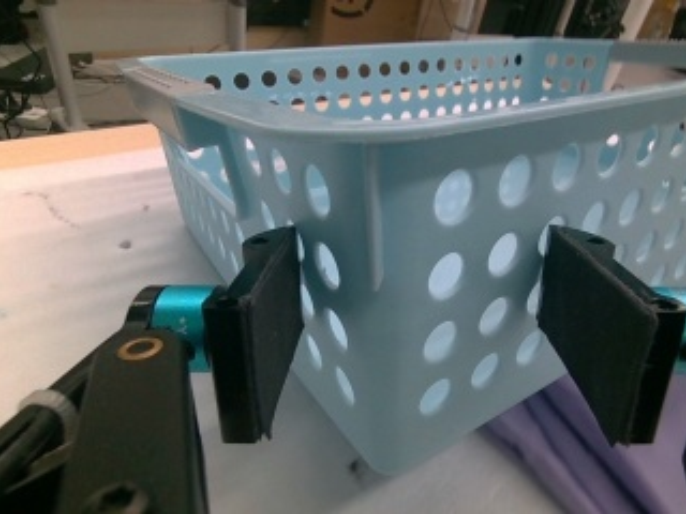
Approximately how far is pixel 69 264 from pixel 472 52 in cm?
28.2

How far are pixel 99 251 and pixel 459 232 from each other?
0.671 ft

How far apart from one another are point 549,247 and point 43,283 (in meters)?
0.21

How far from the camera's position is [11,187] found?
267mm

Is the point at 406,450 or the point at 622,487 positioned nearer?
the point at 406,450

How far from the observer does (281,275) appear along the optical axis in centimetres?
8.5

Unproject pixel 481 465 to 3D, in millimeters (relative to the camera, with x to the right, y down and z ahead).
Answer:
(52, 78, 170)

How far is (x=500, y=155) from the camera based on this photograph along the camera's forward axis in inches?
3.29

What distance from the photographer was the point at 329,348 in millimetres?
113

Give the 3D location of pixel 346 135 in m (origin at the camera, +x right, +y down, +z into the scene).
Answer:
(0.001, -0.018, 0.070)

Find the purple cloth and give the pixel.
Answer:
(558, 450)

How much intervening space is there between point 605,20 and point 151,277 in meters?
2.87

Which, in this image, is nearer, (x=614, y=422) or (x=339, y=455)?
(x=614, y=422)

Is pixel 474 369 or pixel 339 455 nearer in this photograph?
pixel 474 369

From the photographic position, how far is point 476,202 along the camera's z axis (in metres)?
0.09

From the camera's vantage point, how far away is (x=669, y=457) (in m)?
0.16

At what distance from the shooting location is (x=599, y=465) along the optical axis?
0.16m

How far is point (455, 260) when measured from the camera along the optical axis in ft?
0.29
